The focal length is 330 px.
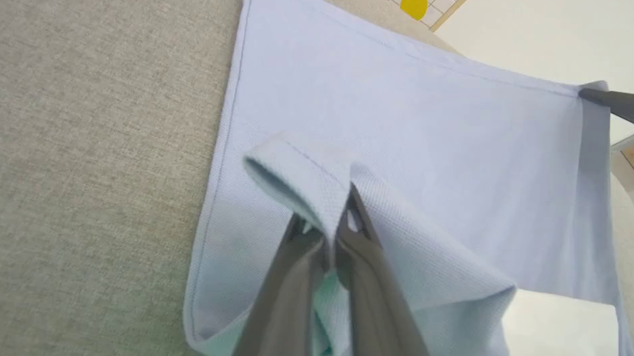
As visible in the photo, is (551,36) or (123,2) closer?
(123,2)

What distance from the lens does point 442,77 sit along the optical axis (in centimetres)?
30.6

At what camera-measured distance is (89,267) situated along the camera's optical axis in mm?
126

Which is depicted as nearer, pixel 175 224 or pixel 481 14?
pixel 175 224

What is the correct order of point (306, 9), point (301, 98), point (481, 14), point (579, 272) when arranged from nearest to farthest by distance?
point (301, 98) < point (306, 9) < point (579, 272) < point (481, 14)

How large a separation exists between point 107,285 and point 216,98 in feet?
0.342

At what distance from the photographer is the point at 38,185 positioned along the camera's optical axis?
126 millimetres

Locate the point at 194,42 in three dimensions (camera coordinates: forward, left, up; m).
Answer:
(0.188, 0.071, 0.079)

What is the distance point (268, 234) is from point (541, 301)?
0.214 meters

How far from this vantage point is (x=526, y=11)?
1.002 metres

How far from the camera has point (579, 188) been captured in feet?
1.049

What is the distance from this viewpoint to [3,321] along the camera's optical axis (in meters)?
0.109

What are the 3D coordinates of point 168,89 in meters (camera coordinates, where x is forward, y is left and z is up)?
(0.168, 0.077, 0.046)

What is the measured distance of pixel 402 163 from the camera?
0.234m

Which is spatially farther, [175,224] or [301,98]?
[301,98]

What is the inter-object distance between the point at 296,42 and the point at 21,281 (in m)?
0.199

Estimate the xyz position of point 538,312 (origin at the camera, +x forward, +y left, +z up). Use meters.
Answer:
(0.234, -0.159, -0.097)

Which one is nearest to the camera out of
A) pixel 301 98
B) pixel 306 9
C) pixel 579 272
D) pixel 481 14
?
pixel 301 98

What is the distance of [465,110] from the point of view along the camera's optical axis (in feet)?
0.978

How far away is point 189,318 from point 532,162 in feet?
1.024

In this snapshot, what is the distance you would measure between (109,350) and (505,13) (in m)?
1.271

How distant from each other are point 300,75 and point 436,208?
0.131 m

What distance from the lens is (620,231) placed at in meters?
0.426
